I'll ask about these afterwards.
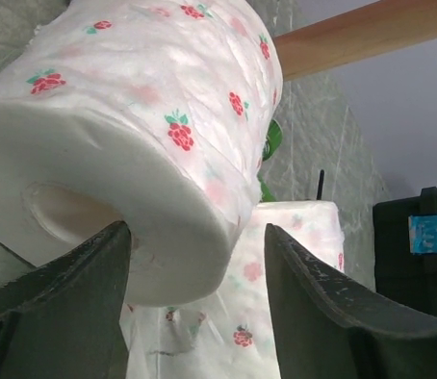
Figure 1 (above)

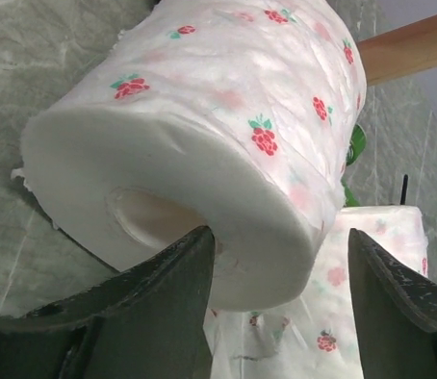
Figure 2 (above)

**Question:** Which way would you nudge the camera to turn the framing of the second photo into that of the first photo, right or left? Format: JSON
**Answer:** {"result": "right"}

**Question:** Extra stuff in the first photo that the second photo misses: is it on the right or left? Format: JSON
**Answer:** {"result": "right"}

